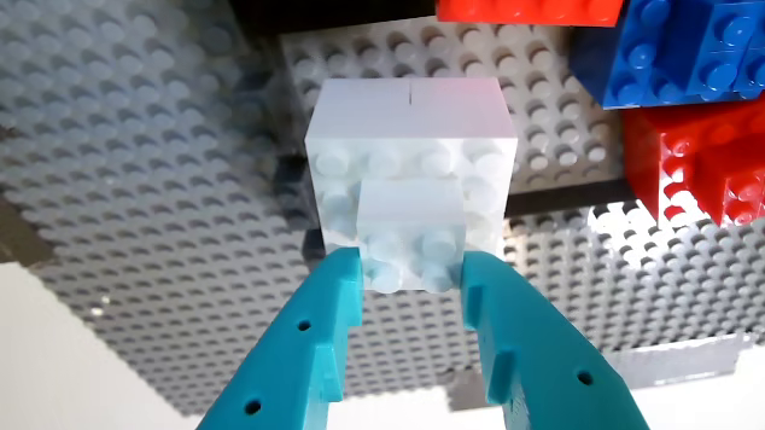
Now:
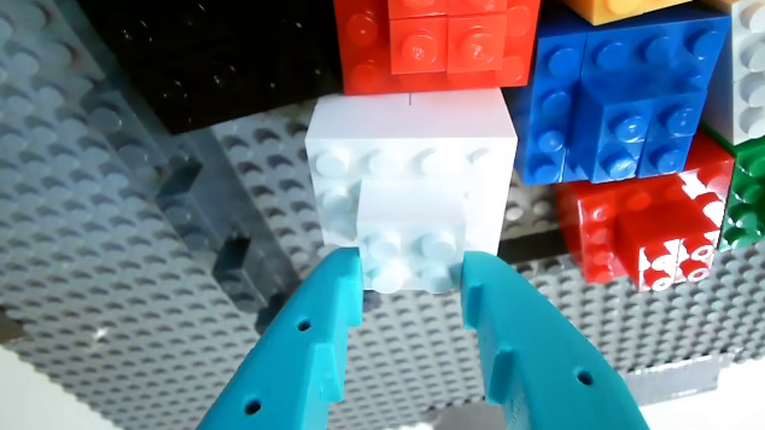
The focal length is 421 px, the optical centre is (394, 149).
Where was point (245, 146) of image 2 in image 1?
[311, 62]
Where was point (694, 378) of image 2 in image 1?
[716, 359]
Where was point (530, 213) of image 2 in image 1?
[583, 160]
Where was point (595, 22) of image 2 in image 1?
out of view
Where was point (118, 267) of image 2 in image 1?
[164, 187]
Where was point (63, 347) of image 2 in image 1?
[91, 275]
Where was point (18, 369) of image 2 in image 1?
[41, 297]
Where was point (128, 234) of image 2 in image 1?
[179, 151]
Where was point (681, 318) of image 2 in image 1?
[712, 290]
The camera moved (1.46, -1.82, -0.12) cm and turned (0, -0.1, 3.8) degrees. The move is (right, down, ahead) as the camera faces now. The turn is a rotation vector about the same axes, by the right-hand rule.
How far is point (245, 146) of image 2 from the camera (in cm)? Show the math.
In image 1: (311, 62)
Lens distortion: small
Without the rotation = (311, 62) rotated by (0, 0.1, -3.8) degrees = (306, 68)
Disparity in y = 68 - 146 = -78 px
Pixels from centre = 68 - 149 = -81 px
Depth = (focal length · move down - pixels from centre · move ahead) / disparity = (421 · (-1.82) - (-81) · (-0.12)) / (-78) = (-766.22 - 9.72) / (-78) = -775.94 / (-78) = 9.9 cm
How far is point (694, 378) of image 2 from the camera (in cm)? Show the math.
In image 1: (716, 359)
Lens distortion: small
Without the rotation = (716, 359) rotated by (0, 0.1, -3.8) degrees = (730, 337)
Disparity in y = 337 - 378 = -41 px
Pixels from centre = 337 - 149 = 188 px
Depth = (focal length · move down - pixels from centre · move ahead) / disparity = (421 · (-1.82) - 188 · (-0.12)) / (-41) = (-766.22 - (-22.56)) / (-41) = -743.66 / (-41) = 18.1 cm
